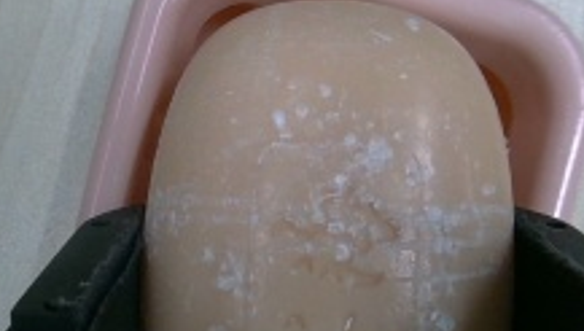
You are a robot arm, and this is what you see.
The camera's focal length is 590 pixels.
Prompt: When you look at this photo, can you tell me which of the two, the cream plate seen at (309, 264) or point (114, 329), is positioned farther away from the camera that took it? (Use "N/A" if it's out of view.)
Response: N/A

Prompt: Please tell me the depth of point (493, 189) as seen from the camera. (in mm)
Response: 82 millimetres

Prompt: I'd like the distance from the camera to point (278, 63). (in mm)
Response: 80 millimetres

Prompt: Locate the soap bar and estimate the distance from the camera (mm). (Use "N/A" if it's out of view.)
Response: (326, 262), 74 millimetres

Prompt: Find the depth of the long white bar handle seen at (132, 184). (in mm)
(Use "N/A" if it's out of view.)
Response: N/A

